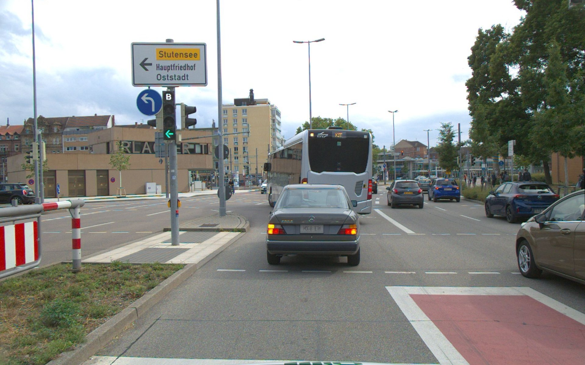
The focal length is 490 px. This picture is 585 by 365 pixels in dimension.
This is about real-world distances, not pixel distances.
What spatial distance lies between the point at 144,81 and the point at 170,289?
6066mm

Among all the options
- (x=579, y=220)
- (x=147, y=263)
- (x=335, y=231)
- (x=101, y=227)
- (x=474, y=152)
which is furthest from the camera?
(x=474, y=152)

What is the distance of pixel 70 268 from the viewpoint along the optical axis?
8.02 meters

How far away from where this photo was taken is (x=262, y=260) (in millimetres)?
9632

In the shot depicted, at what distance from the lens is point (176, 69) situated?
11342 mm

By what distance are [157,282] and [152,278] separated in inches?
9.6

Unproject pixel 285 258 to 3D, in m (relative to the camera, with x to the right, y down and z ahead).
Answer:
(-0.19, 1.21, 7.91)

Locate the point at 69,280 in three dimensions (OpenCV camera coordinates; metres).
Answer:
(-3.36, 1.42, 7.23)

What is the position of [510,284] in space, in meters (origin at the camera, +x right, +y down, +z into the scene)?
(3.16, 1.49, 7.29)

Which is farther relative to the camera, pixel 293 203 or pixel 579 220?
pixel 293 203

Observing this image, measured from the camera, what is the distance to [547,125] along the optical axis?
66.7 ft

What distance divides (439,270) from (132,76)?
7.52 meters

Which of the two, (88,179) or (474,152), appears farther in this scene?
(88,179)

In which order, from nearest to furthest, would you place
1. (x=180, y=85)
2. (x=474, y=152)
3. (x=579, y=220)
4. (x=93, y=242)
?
(x=579, y=220)
(x=180, y=85)
(x=93, y=242)
(x=474, y=152)

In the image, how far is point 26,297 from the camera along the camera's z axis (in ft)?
20.3

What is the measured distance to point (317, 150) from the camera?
54.3ft

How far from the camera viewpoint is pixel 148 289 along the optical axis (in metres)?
6.54

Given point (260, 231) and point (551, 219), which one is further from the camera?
point (260, 231)

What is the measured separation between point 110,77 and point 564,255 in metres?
9.49

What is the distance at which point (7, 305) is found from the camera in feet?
18.5

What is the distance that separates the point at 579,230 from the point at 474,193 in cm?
2768

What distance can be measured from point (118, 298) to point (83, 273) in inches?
71.4

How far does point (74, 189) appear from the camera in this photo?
53742 mm
